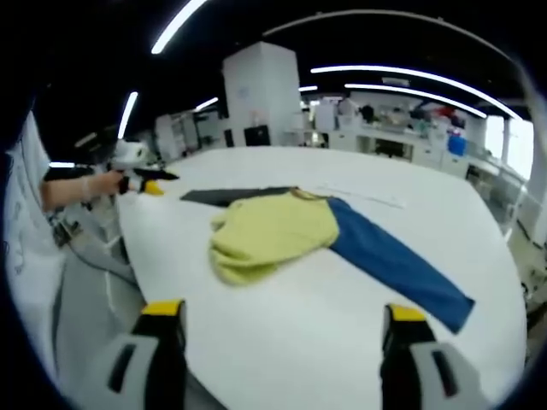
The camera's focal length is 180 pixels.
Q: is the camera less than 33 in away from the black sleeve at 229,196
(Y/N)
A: Y
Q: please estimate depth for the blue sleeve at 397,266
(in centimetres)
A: Looks like 26.9 cm.
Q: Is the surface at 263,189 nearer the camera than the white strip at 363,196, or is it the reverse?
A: That's the white strip at 363,196.
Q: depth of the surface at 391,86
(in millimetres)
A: Depth: 3930 mm.
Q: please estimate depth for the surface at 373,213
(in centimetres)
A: I'd say 42.8 cm.
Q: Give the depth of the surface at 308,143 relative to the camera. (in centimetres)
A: That's 317.4 cm.
